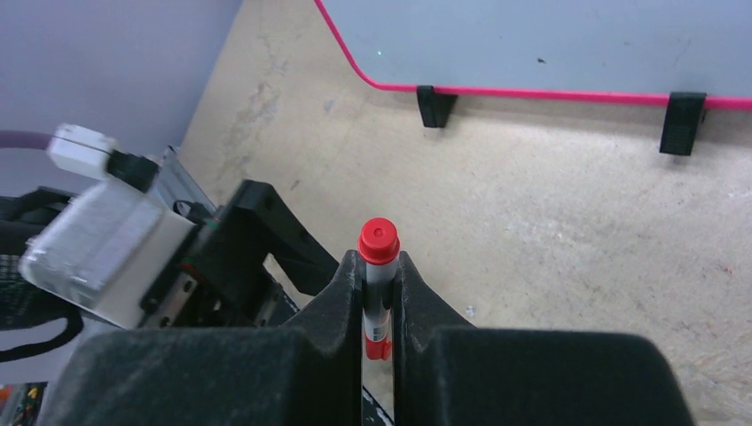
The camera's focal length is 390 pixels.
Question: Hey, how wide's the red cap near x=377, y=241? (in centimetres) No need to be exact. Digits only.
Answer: 1

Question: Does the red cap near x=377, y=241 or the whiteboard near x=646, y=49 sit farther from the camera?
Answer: whiteboard

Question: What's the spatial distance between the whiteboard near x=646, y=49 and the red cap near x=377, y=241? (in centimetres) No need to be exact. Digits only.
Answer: 16

